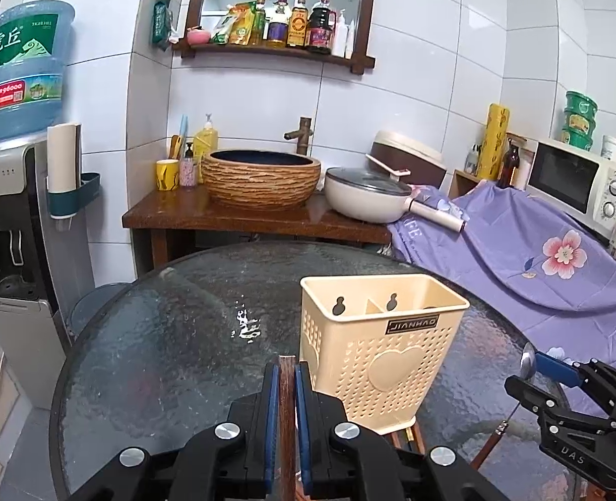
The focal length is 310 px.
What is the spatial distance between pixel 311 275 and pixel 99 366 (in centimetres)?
40.9

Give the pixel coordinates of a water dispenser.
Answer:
[17, 225]

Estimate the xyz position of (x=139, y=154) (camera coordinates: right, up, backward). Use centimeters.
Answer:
(-53.0, 32.5, -85.7)

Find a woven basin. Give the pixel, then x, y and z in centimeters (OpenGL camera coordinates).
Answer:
[261, 179], at (-12.3, 19.4, -82.5)

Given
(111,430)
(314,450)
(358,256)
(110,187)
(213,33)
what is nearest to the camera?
(314,450)

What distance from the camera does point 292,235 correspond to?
0.89 metres

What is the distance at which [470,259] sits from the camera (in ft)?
2.78

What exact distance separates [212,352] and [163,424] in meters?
0.12

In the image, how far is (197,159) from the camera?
3.456 ft

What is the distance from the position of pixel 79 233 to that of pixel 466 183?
1547mm

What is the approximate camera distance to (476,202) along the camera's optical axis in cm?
108.8

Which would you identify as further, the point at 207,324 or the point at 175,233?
the point at 175,233

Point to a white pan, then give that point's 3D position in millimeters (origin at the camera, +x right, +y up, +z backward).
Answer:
[365, 200], at (165, 147, -876)

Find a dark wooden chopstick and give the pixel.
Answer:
[287,457]

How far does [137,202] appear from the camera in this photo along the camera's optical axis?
2.901 ft

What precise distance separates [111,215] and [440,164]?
46.61 inches

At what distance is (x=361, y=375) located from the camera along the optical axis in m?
0.23

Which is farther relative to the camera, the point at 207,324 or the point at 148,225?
the point at 148,225

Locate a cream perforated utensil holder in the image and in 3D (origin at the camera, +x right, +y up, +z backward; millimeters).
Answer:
[382,351], at (60, -77, -228)

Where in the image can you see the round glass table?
(168, 356)

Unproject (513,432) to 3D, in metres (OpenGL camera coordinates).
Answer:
(0.284, -0.229, -0.292)

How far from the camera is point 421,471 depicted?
0.06m

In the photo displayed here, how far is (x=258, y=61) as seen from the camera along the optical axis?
104.6cm
